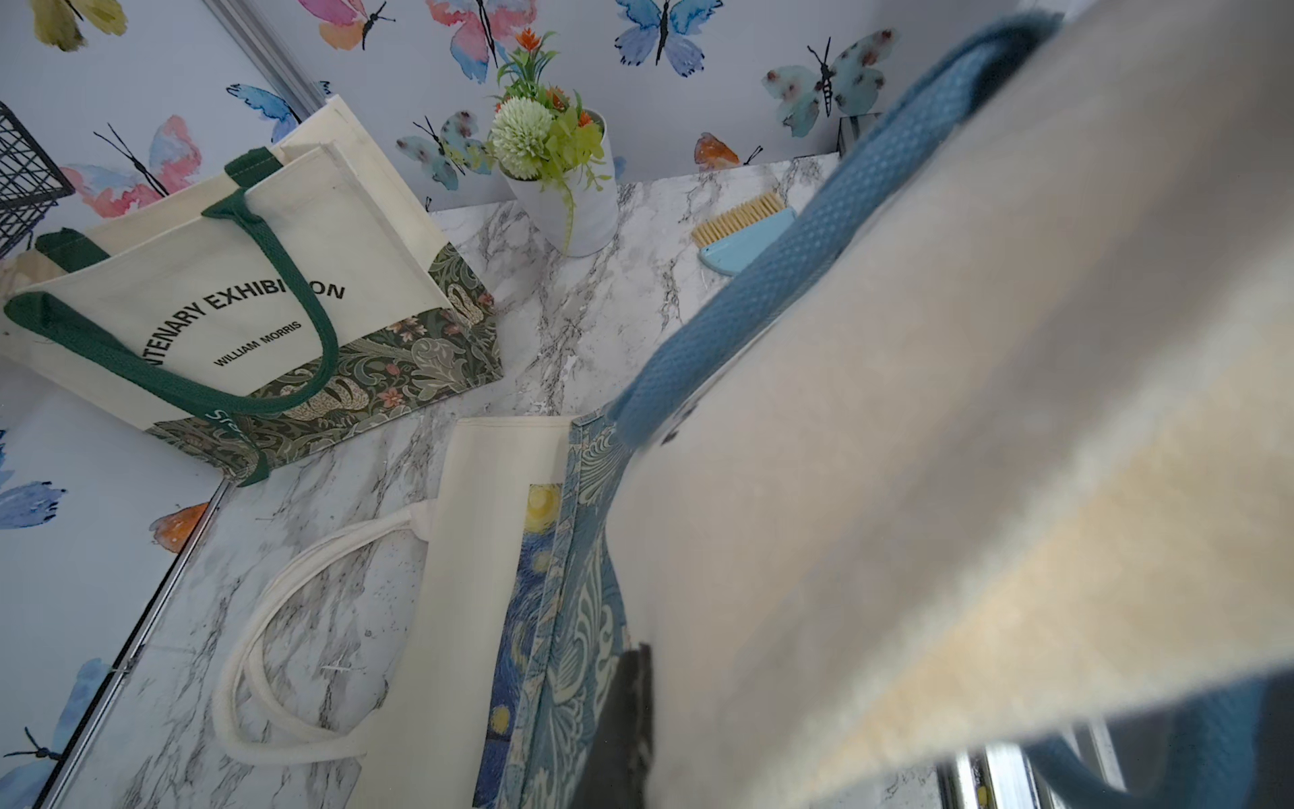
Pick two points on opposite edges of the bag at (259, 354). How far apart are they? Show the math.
Actual size: about 26.1 cm
Edge pixels: (182, 191), (307, 453)
Apparent size = sqrt((307 - 182)^2 + (453 - 191)^2) = 290 px
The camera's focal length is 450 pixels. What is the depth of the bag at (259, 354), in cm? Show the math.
Distance = focal length * actual size / apparent size = 450 * 26.1 / 290 = 40.5 cm
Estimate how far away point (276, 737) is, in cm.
37.7
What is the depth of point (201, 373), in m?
0.40
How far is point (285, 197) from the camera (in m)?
0.34
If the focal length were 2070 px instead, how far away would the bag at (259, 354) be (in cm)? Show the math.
Distance = focal length * actual size / apparent size = 2070 * 26.1 / 290 = 186.3 cm
